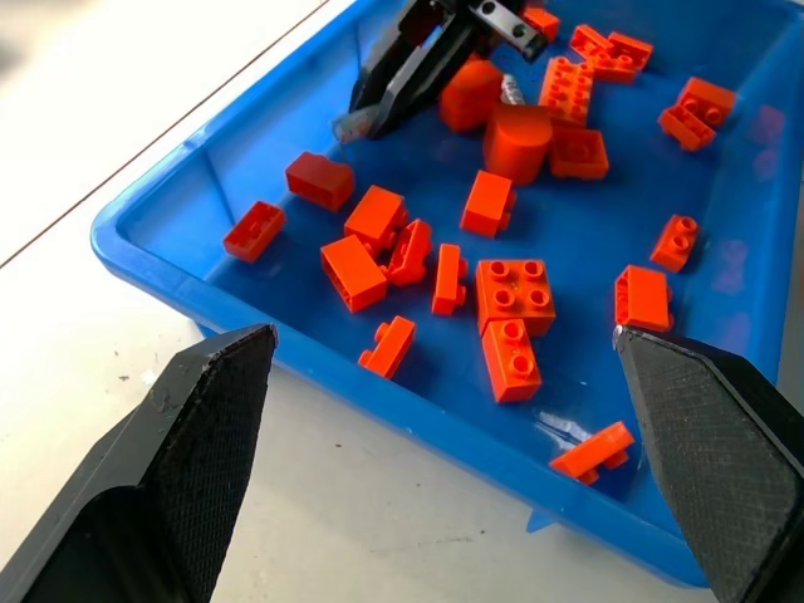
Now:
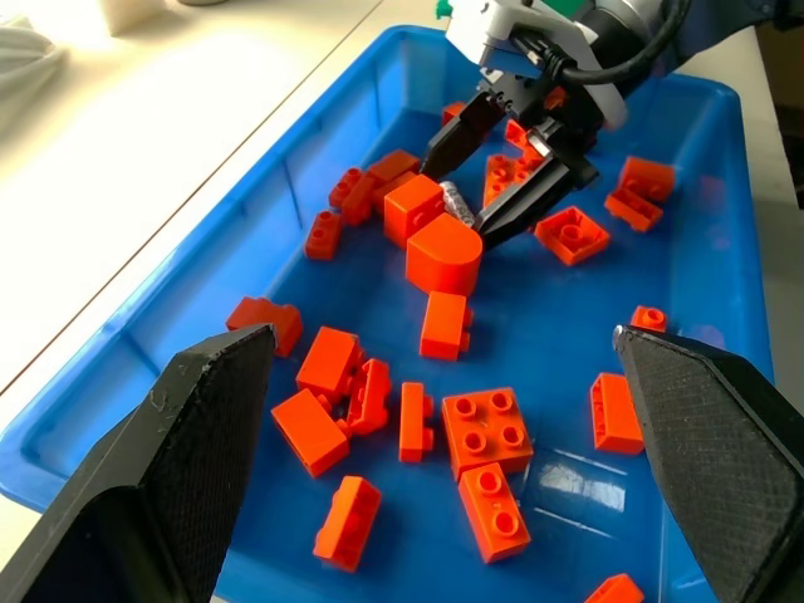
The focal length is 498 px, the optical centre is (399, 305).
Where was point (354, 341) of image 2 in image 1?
[400, 202]
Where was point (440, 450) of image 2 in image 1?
[469, 308]
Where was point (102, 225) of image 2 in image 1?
[171, 75]
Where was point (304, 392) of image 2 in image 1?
[352, 237]
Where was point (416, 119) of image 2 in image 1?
hidden
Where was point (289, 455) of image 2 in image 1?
[333, 292]
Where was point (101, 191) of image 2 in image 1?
[171, 44]
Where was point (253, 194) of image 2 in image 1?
[326, 49]
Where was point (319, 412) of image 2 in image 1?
[364, 256]
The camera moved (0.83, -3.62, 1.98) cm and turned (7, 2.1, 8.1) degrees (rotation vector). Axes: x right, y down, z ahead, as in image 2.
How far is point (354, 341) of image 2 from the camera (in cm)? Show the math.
Match in image 1: (400, 202)
Lens distortion: small
With the camera's turn undone = (400, 202) rotated by (-7, -2.1, -8.1) degrees = (372, 266)
Parallax in y = 266 - 341 = -75 px
Pixels from centre = 266 - 305 = -39 px
Depth = (focal length * move down - pixels from centre * move ahead) / parallax = (498 * (-3.62) - (-39) * 1.98) / (-75) = (-1802.76 - (-77.22)) / (-75) = -1725.54 / (-75) = 23.0 cm
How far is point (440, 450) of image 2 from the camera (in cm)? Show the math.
Match in image 1: (469, 308)
Lens distortion: small
With the camera's turn undone = (469, 308) rotated by (-7, -2.1, -8.1) degrees = (455, 360)
Parallax in y = 360 - 450 = -90 px
Pixels from centre = 360 - 305 = 55 px
Depth = (focal length * move down - pixels from centre * move ahead) / parallax = (498 * (-3.62) - 55 * 1.98) / (-90) = (-1802.76 - 108.9) / (-90) = -1911.66 / (-90) = 21.2 cm
